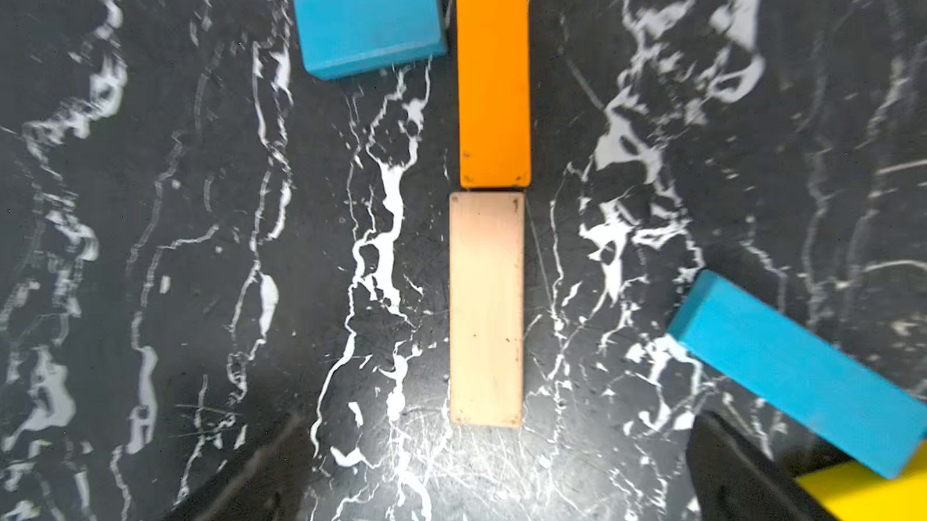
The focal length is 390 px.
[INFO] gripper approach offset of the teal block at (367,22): 0.125 m
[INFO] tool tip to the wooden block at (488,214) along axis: 0.087 m
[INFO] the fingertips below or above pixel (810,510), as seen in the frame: Above
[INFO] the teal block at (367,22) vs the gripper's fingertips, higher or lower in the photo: Higher
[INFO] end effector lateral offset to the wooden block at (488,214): Left 0.007 m
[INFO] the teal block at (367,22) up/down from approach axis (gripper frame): Up 0.079 m
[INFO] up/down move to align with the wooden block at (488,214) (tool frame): Up 0.010 m
